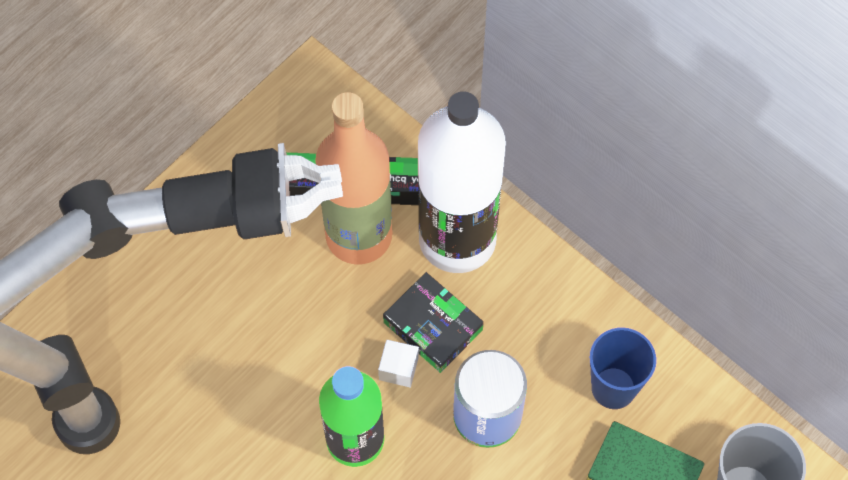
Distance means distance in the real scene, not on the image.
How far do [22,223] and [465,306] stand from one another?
122.6 cm

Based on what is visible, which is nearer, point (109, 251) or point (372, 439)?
point (109, 251)

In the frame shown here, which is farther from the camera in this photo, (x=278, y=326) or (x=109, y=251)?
(x=278, y=326)

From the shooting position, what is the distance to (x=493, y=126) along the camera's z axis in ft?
5.430

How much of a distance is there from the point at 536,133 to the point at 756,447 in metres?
0.984

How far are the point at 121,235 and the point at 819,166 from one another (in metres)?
0.931

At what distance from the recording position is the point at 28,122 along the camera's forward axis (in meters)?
2.885

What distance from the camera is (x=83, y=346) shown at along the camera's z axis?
1.832 m

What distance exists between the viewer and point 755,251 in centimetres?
236.8

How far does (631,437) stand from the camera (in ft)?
5.744

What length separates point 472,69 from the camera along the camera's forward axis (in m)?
2.927

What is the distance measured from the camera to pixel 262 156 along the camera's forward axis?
1585 millimetres

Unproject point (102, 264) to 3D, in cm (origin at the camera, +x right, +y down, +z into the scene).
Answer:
(-36.2, 2.8, 187.2)

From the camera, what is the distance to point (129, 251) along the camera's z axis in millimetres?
1879

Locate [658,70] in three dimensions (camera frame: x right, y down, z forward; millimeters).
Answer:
(309, -224, 2195)

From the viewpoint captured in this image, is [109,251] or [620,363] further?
[620,363]

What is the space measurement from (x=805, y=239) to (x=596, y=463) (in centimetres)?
64.3
